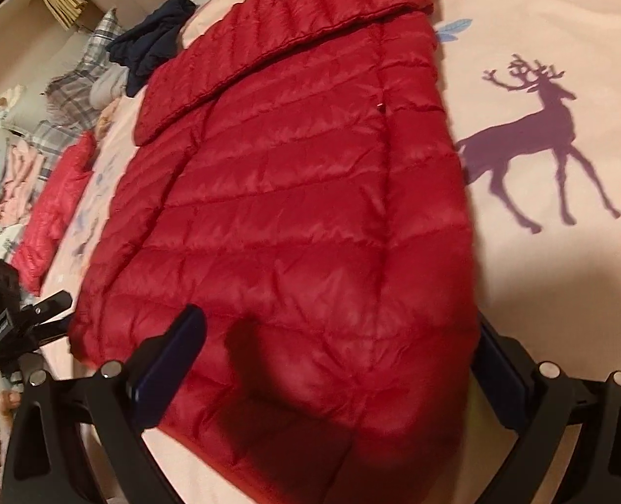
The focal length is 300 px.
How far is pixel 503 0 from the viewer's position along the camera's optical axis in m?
0.141

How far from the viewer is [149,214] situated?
0.209m

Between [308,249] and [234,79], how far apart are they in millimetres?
210

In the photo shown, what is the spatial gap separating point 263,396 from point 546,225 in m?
0.134

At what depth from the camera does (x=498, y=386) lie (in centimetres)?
7.1

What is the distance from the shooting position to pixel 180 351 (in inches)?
3.59

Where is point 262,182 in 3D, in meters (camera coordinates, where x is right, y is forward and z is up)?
(-0.027, 0.163, 0.038)

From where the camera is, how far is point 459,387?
80 millimetres

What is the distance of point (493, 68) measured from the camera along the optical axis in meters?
0.134

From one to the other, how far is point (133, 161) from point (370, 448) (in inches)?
16.73

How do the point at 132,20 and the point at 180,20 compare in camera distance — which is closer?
the point at 180,20

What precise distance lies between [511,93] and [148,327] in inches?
9.37

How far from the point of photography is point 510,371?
0.067 m

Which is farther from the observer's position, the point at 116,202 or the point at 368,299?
the point at 116,202

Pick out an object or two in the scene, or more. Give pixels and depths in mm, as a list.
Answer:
- purple deer [532, 139]: 109 mm

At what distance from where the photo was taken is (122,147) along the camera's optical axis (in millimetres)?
544

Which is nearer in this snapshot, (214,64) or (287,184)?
(287,184)

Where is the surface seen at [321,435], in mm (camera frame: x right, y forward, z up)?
(3, 91, -64)
